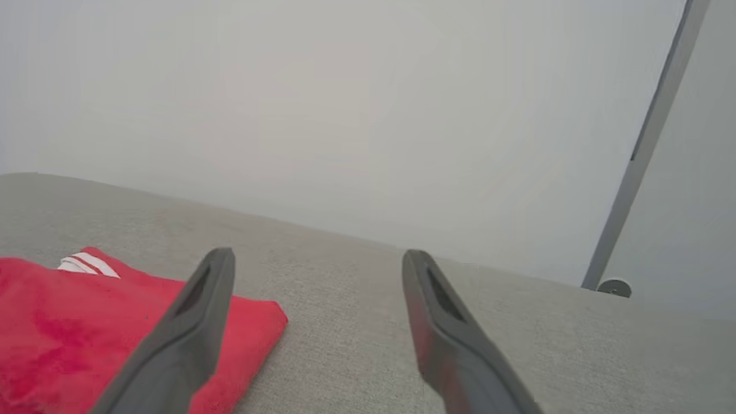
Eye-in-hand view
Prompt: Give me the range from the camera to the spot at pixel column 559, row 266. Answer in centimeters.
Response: About 63.1 cm from the camera.

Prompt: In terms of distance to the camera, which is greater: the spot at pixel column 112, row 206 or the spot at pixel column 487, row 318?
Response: The spot at pixel column 112, row 206 is farther.

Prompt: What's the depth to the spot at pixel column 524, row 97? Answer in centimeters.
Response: It's about 53.7 cm away.

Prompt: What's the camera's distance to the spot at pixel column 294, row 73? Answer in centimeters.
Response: I'd estimate 56.3 cm.

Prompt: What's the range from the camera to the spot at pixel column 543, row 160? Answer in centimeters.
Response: Approximately 56.9 cm.

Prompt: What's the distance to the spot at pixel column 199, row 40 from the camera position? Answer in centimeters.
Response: Close to 55.8 cm.

